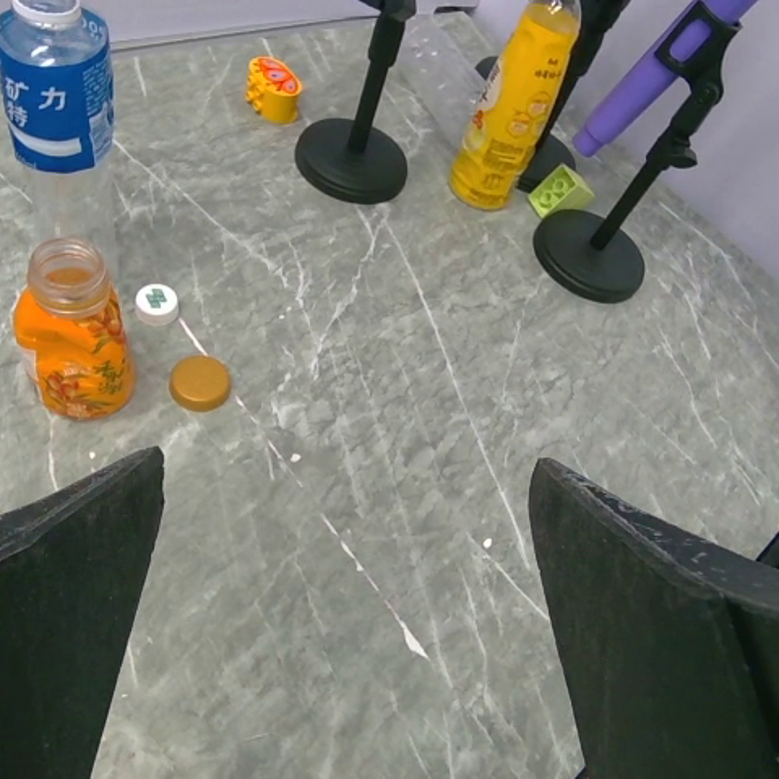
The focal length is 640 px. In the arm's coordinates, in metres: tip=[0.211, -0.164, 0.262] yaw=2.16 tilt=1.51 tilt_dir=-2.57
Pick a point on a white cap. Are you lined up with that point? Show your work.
White cap: pixel (154, 301)
Where the gripper would land if lowered straight down: (243, 684)
Error right in the image ~ -0.097 m
Error up in the image ~ 0.247 m
Image right, in the arm's axes = (cos(yaw), sin(yaw)) = (cos(2.16), sin(2.16)) = (-0.556, 0.831)
Image up, in the arm's axes = (-sin(yaw), cos(yaw)) = (-0.831, -0.556)
Move = error right * image right + error up * image up = -0.097 * (-0.556, 0.831) + 0.247 * (-0.831, -0.556) = (-0.151, -0.218) m
Target = tip + move = (0.211, -0.164) + (-0.151, -0.218) = (0.060, -0.382) m
Length of the move = sqrt((-0.151)**2 + (-0.218)**2) = 0.265 m
Lined up (within 0.02 m)? 0.265 >= 0.02, so no
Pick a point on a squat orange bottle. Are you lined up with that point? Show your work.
Squat orange bottle: pixel (68, 325)
Where the gripper would land if lowered straight down: (243, 684)
Error right in the image ~ -0.122 m
Error up in the image ~ 0.154 m
Image right, in the arm's axes = (cos(yaw), sin(yaw)) = (cos(2.16), sin(2.16)) = (-0.556, 0.831)
Image up, in the arm's axes = (-sin(yaw), cos(yaw)) = (-0.831, -0.556)
Move = error right * image right + error up * image up = -0.122 * (-0.556, 0.831) + 0.154 * (-0.831, -0.556) = (-0.060, -0.187) m
Target = tip + move = (0.211, -0.164) + (-0.060, -0.187) = (0.151, -0.351) m
Length of the move = sqrt((-0.060)**2 + (-0.187)**2) = 0.196 m
Lined up (within 0.02 m)? 0.196 >= 0.02, so no
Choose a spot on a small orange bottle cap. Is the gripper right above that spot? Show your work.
Small orange bottle cap: pixel (198, 385)
Where the gripper would land if lowered straight down: (243, 684)
Error right in the image ~ -0.055 m
Error up in the image ~ 0.181 m
Image right, in the arm's axes = (cos(yaw), sin(yaw)) = (cos(2.16), sin(2.16)) = (-0.556, 0.831)
Image up, in the arm's axes = (-sin(yaw), cos(yaw)) = (-0.831, -0.556)
Move = error right * image right + error up * image up = -0.055 * (-0.556, 0.831) + 0.181 * (-0.831, -0.556) = (-0.120, -0.146) m
Target = tip + move = (0.211, -0.164) + (-0.120, -0.146) = (0.091, -0.310) m
Length of the move = sqrt((-0.120)**2 + (-0.146)**2) = 0.189 m
Lined up (within 0.02 m)? 0.189 >= 0.02, so no
